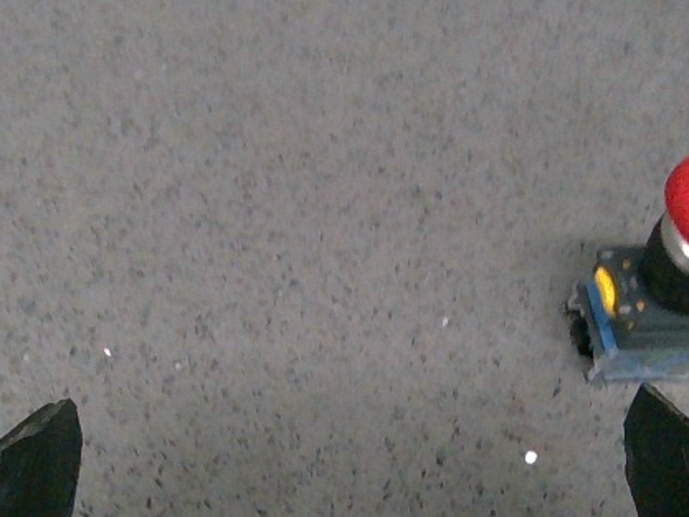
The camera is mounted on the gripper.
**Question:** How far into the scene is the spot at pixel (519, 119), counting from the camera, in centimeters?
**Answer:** Roughly 28.5 cm.

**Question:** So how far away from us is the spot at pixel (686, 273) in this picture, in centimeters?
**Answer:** It's roughly 17.2 cm from the lens.

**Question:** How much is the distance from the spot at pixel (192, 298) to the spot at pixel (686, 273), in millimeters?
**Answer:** Best guess: 147 mm.

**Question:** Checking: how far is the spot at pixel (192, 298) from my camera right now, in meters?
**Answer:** The spot at pixel (192, 298) sits about 0.225 m away.

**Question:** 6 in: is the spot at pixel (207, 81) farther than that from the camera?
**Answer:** yes

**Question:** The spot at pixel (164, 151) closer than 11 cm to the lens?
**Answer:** no

